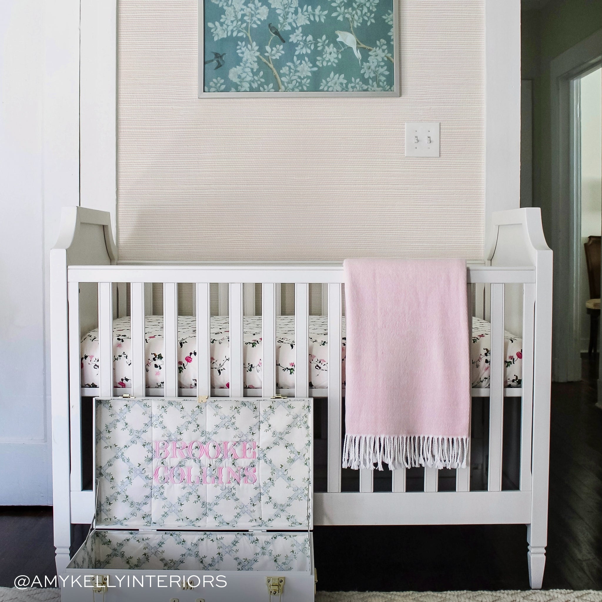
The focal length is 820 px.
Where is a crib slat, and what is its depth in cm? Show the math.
Location: (74, 383)
Edges: (72, 282), (76, 490)
Span in the image = √((76 - 72)² + (490 - 282)²) = 208 px
Actual span ≈ 59.1 cm
Distance from the camera = focal length × actual span / span in the image = 820 × 59.1 / 208 = 233.0 cm
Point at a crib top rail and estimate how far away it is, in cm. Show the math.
Location: (262, 274)
Edges: (67, 274), (533, 274)
Span in the image = 533 - 67 = 466 px
Actual span ≈ 130.7 cm
Distance from the camera = focal length × actual span / span in the image = 820 × 130.7 / 466 = 230.0 cm
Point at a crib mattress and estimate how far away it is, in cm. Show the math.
Location: (256, 354)
Edges: (81, 351), (521, 354)
Span in the image = √((521 - 81)² + (354 - 351)²) = 440 px
Actual span ≈ 126.3 cm
Distance from the camera = focal length × actual span / span in the image = 820 × 126.3 / 440 = 235.4 cm
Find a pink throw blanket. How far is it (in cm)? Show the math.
Location: (407, 364)
Edges: (406, 261), (407, 467)
Span in the image = √((407 - 406)² + (467 - 261)²) = 206 px
Actual span ≈ 57.1 cm
Distance from the camera = focal length × actual span / span in the image = 820 × 57.1 / 206 = 227.3 cm
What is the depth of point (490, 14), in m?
2.833
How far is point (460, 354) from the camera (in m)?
2.282
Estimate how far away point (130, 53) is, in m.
2.858
